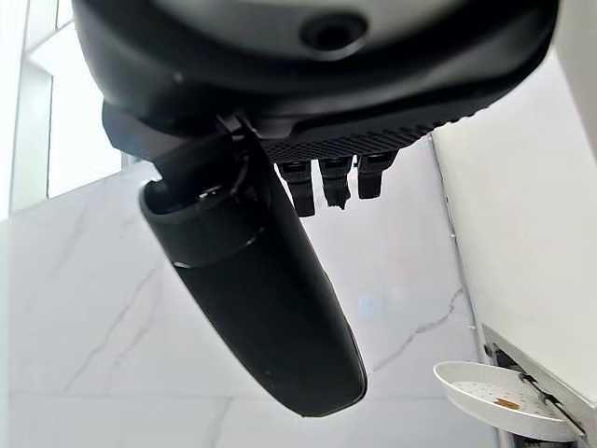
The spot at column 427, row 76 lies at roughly 4.8 centimetres from the camera.
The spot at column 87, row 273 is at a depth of 104.0 centimetres.
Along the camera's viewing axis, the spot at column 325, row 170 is 14.9 centimetres out.
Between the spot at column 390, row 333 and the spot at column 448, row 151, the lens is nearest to the spot at column 448, row 151.
